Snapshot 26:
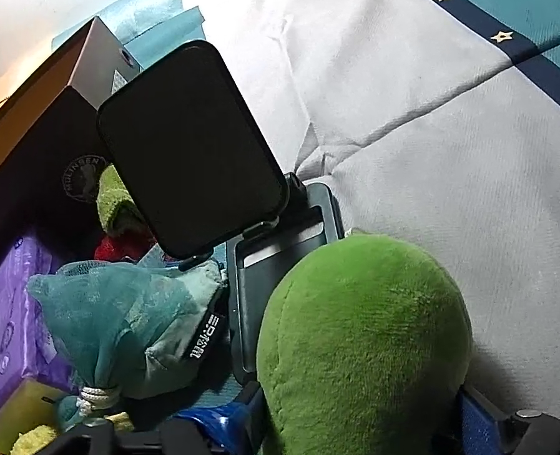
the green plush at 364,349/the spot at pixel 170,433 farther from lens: The green plush at 364,349
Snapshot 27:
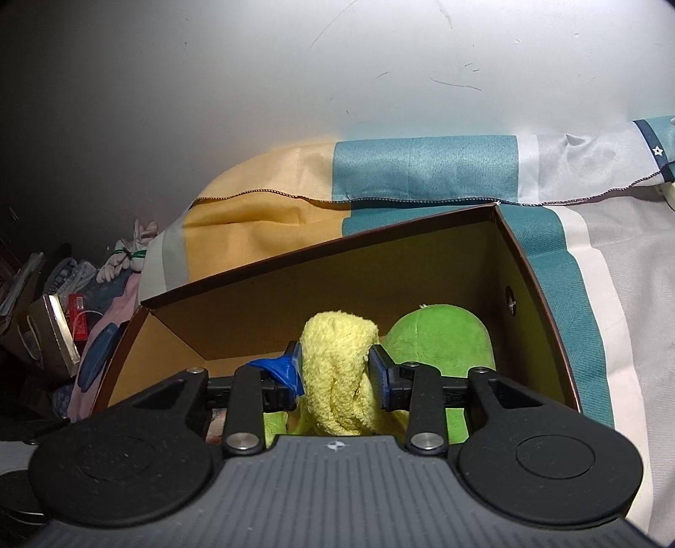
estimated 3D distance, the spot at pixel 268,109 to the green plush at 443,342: 387 mm
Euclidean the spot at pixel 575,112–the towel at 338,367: 418 mm
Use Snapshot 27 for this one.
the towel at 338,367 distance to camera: 123 mm
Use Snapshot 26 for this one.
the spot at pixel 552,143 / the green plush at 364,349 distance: 167 mm
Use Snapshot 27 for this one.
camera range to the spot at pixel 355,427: 121 mm
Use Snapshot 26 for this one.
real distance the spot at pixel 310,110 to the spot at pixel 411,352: 231 mm
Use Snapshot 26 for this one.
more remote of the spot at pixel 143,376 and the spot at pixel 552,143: The spot at pixel 143,376
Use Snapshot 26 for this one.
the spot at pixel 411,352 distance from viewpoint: 107 mm
